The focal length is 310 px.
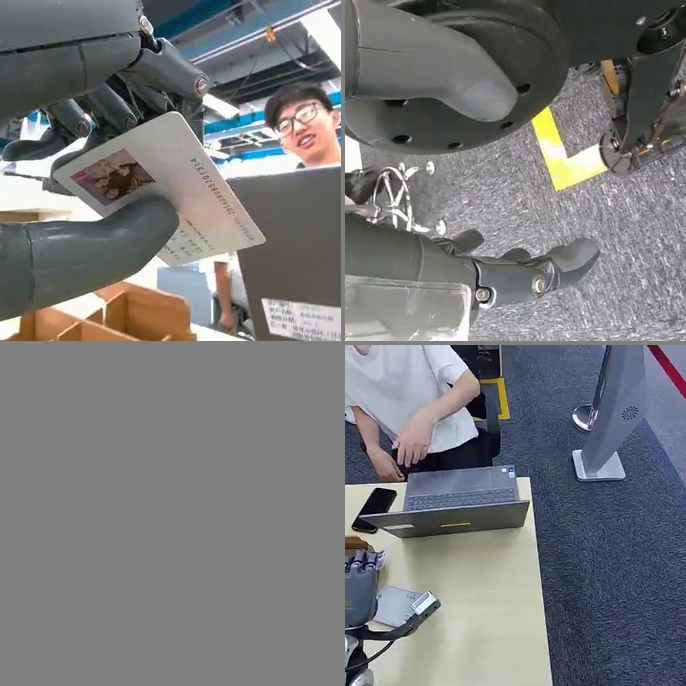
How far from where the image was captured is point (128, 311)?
12.09 inches

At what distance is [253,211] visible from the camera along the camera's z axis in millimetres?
212

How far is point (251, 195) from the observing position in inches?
8.31

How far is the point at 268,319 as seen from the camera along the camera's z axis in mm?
215
